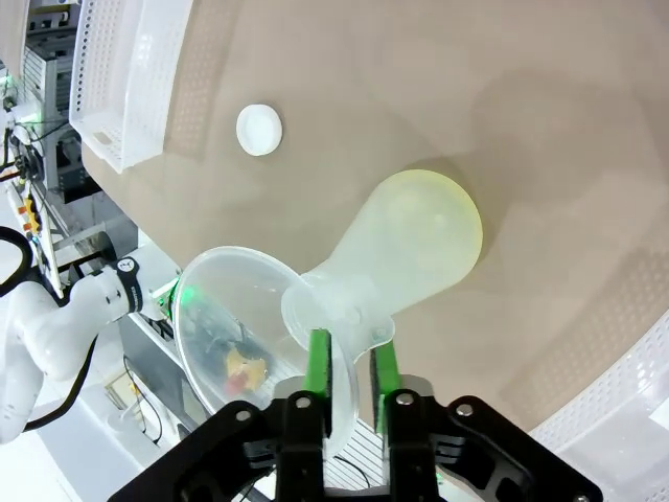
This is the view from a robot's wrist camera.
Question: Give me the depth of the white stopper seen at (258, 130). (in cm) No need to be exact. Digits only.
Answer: 37

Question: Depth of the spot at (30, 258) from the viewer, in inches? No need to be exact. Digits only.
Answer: 18

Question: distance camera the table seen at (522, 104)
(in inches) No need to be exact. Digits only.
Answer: 10

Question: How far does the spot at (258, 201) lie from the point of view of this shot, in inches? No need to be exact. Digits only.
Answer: 16

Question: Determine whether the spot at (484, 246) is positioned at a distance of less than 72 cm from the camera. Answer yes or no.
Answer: Yes.

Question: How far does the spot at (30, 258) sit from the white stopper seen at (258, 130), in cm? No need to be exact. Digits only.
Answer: 42

